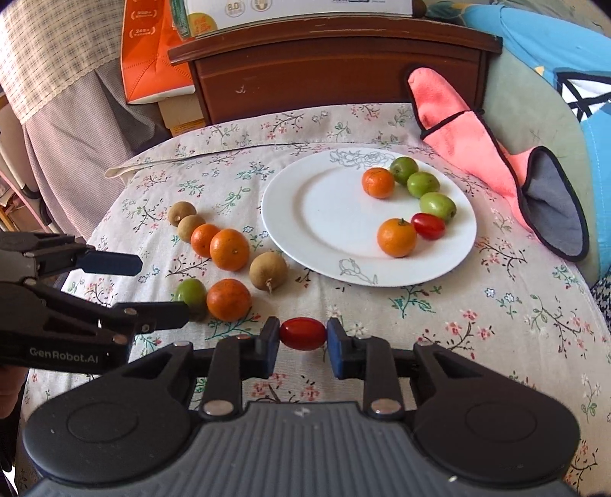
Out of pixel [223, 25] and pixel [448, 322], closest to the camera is pixel [448, 322].
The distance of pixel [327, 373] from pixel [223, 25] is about 47.5 centimetres.
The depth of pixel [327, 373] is 16.7 centimetres.
